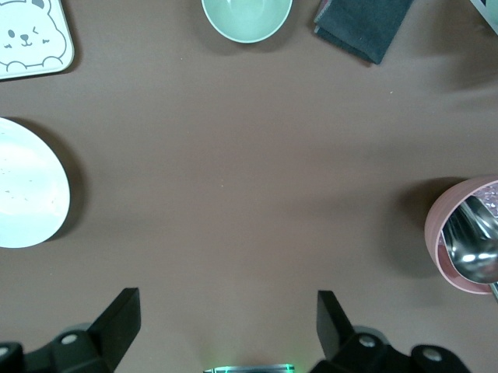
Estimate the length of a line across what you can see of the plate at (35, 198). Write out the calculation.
Physical size ≈ 18.8 cm
Opposite edges: (35, 134), (35, 244)
Apparent size = 244 - 134 = 110 px
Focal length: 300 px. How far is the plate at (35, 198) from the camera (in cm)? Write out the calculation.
Depth = focal length * physical size / apparent size = 300 * 18.8 / 110 = 51.3 cm
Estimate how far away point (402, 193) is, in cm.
52.9
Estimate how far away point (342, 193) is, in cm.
52.8
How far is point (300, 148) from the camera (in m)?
0.503
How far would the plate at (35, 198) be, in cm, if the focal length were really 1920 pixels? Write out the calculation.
Depth = focal length * physical size / apparent size = 1920 * 18.8 / 110 = 328.1 cm
